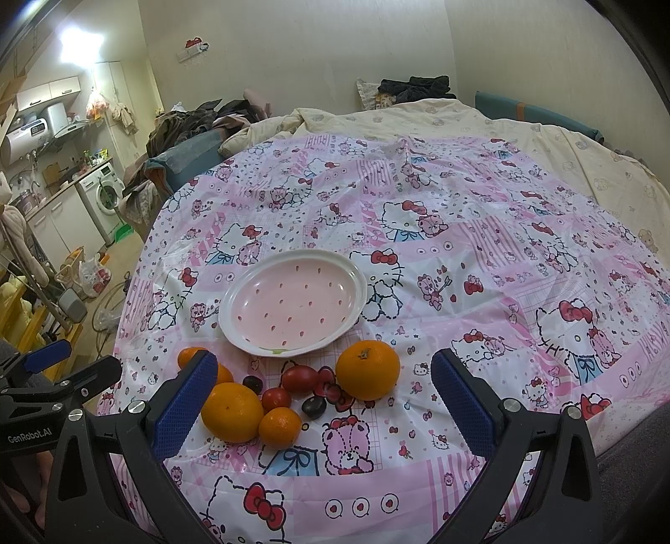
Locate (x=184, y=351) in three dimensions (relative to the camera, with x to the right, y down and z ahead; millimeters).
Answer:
(-171, 89, 273)

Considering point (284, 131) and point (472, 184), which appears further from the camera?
point (284, 131)

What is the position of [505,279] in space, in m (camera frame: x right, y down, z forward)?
(0.250, 0.002, 0.295)

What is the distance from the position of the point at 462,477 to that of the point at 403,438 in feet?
0.224

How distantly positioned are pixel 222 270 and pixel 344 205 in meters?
0.267

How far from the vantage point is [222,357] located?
298mm

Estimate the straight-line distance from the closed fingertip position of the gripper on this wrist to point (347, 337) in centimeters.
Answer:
17.1

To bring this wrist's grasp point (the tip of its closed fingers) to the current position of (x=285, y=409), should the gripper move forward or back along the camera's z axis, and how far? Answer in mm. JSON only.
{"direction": "forward", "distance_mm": 90}

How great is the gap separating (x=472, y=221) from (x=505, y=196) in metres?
0.195

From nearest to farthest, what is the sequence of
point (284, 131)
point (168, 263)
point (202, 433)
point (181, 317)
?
point (202, 433)
point (181, 317)
point (168, 263)
point (284, 131)

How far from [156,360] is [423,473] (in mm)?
339

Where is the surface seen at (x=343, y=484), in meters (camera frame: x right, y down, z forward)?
(0.016, 0.173, 0.165)

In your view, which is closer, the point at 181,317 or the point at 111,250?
the point at 181,317

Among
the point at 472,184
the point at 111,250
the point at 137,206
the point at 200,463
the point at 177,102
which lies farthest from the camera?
the point at 111,250

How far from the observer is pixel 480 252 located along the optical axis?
0.337 m

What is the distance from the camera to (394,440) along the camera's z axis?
190mm

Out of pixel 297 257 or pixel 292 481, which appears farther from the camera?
pixel 297 257

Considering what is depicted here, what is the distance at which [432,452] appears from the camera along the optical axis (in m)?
0.169

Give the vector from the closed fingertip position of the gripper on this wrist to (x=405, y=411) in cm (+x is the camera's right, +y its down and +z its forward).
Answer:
(7.5, 8.8, 8.0)

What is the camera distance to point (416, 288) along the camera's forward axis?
324mm

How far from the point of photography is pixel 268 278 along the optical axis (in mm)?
397

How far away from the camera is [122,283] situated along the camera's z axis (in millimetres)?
1405

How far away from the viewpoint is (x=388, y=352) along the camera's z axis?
0.754 feet

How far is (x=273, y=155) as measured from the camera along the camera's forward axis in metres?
0.756

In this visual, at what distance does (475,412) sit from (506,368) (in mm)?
202

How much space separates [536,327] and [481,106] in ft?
4.755

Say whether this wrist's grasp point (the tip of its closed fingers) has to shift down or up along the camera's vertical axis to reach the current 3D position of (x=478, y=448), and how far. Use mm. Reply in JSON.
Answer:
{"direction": "down", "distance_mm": 19}
